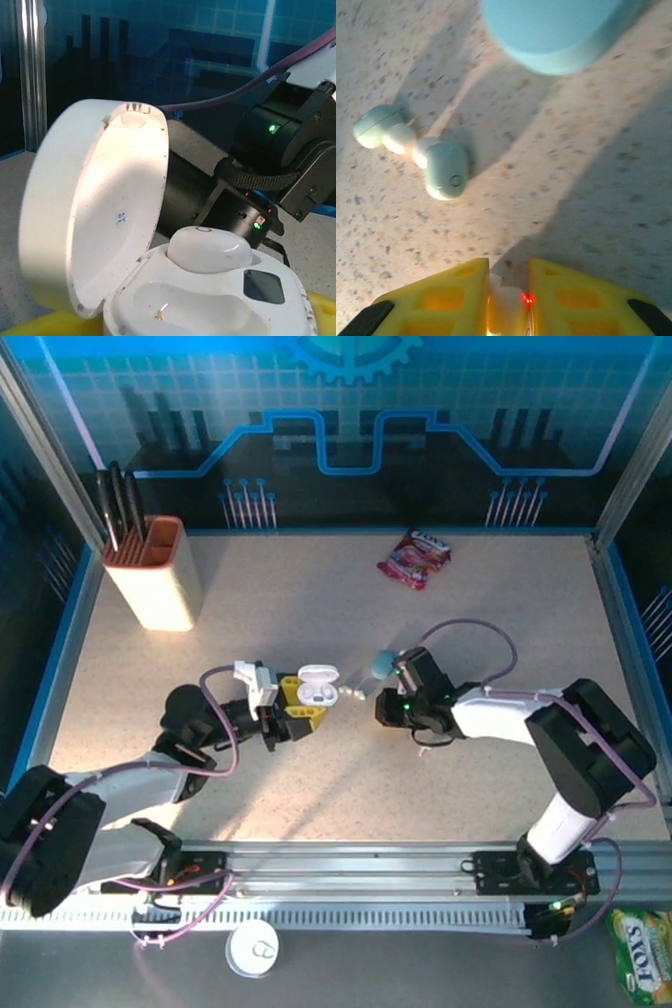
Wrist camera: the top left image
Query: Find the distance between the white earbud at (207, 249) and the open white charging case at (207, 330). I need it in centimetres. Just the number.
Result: 2.0
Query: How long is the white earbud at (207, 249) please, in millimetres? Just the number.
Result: 19
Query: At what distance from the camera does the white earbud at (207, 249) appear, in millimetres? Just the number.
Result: 76
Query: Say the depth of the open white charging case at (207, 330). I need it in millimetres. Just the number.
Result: 59
